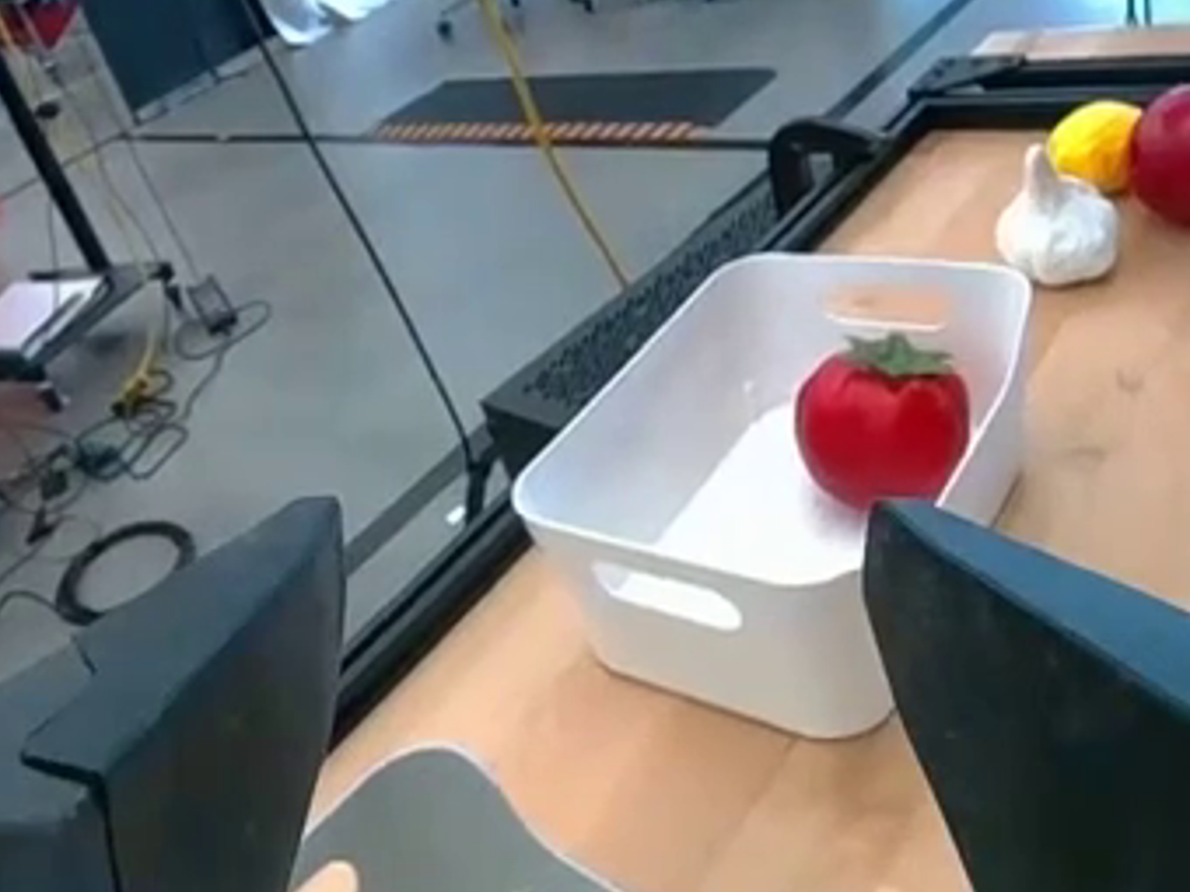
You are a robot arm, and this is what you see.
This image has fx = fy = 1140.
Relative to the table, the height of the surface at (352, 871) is 59 mm.
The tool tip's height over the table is 258 mm.
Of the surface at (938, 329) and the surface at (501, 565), the surface at (938, 329) is higher.
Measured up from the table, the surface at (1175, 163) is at 38 mm.
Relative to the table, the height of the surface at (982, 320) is 63 mm.
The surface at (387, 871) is 54 mm above the table.
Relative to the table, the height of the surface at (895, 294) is 65 mm.
